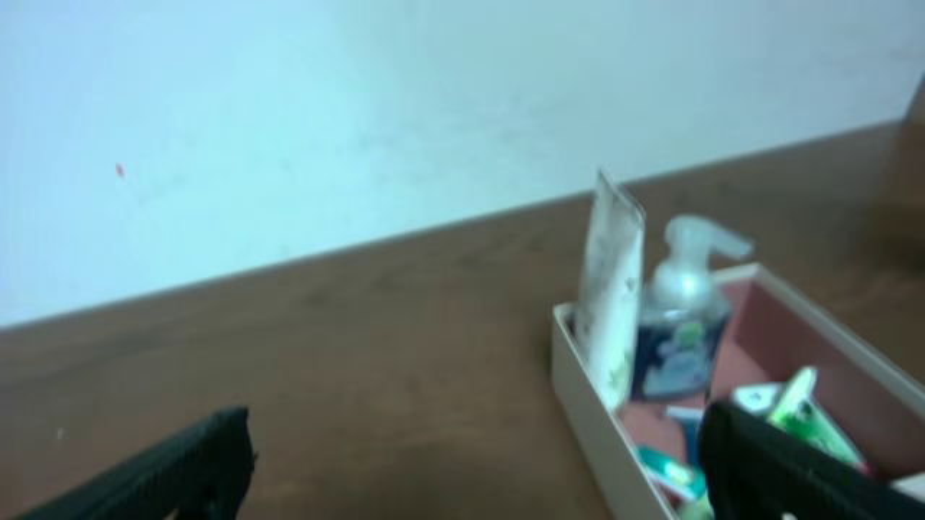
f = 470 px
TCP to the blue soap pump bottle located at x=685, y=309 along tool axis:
22 cm
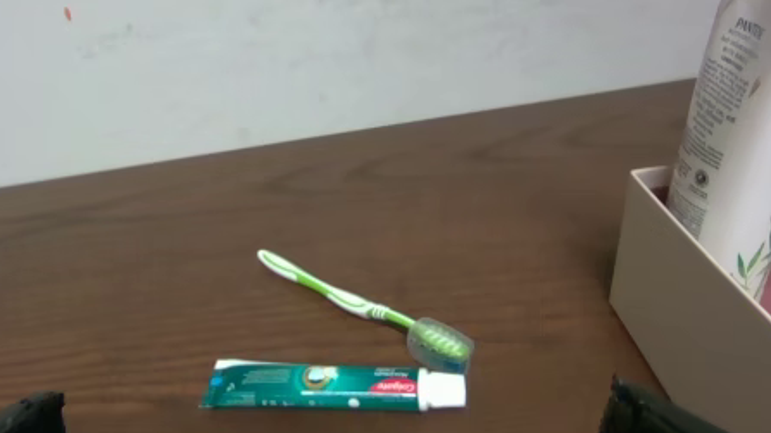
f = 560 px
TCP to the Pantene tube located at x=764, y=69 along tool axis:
14 cm
